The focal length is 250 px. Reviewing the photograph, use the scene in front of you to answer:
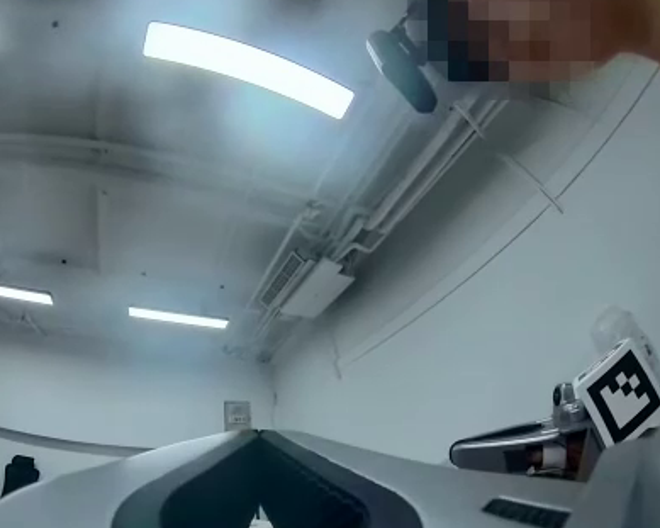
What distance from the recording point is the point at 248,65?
1199 mm

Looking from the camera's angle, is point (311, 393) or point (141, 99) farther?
point (311, 393)

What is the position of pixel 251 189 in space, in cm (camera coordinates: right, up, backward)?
(-74.4, 75.9, -243.8)

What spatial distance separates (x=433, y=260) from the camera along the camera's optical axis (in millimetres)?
2421

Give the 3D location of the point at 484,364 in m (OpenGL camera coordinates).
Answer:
(1.198, -0.705, -1.787)

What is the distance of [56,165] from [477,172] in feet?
12.194

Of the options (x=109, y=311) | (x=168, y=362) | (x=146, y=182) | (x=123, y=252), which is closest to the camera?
(x=146, y=182)

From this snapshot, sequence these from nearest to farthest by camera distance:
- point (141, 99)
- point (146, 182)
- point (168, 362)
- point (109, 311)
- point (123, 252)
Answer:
point (141, 99), point (146, 182), point (123, 252), point (109, 311), point (168, 362)

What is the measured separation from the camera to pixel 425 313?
2.344 m

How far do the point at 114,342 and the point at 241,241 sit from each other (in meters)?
2.761

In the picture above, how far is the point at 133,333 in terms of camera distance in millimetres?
3212

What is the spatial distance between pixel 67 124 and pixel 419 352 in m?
3.760

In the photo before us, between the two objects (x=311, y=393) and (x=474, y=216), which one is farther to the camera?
(x=311, y=393)

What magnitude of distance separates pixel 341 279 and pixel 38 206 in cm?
344.2

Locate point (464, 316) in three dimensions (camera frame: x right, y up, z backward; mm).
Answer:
(1109, -398, -2042)

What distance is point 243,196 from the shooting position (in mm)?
2454

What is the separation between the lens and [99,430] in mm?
2113

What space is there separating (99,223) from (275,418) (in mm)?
4002

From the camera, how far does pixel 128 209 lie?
2108 mm

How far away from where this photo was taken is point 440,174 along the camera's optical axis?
6.800 feet

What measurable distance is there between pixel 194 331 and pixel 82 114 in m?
3.373

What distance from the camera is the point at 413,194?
7.029 feet

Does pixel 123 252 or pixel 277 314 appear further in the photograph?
pixel 277 314
